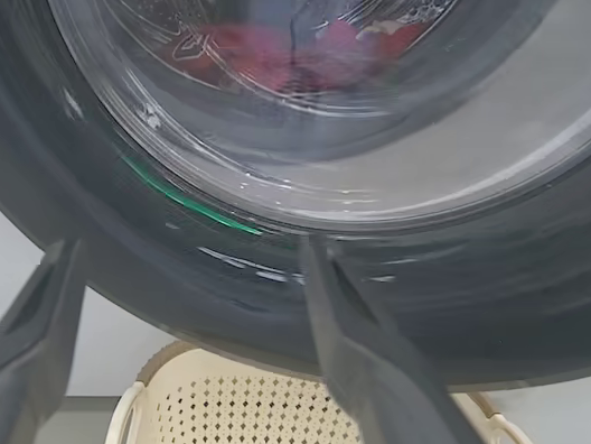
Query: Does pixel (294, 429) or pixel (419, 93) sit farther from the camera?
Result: pixel (294, 429)
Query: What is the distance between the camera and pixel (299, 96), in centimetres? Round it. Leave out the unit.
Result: 36
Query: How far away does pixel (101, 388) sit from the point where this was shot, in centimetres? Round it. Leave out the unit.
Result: 48
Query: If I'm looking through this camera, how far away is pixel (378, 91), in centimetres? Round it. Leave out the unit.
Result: 37
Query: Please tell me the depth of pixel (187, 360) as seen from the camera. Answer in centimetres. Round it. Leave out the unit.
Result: 42
